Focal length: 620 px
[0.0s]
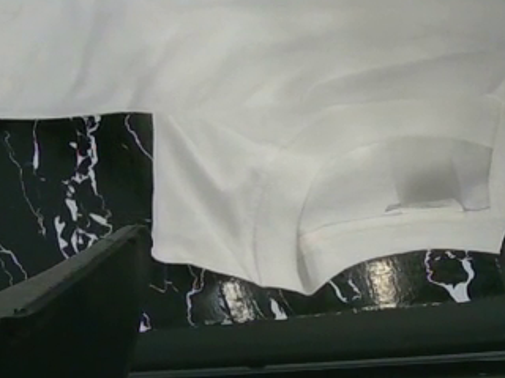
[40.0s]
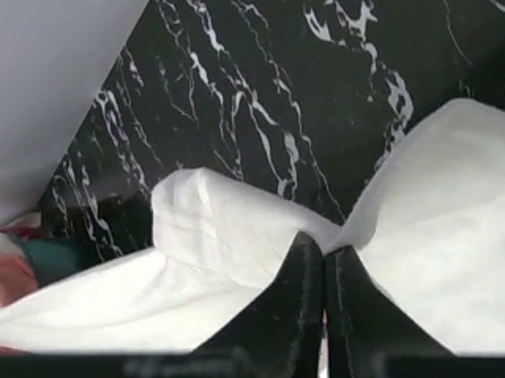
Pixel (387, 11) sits 33cm from the camera.
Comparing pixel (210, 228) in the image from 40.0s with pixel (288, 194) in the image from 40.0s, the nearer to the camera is pixel (210, 228) in the image from 40.0s.
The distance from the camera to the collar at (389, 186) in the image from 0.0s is 29cm.
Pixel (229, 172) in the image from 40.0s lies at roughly 50cm from the camera.
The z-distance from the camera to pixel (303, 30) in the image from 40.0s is 39cm.
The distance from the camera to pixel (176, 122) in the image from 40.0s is 54cm.
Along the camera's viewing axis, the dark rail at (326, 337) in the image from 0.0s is 35cm out.
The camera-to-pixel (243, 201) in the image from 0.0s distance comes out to 34cm.
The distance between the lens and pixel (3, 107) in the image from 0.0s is 39cm.
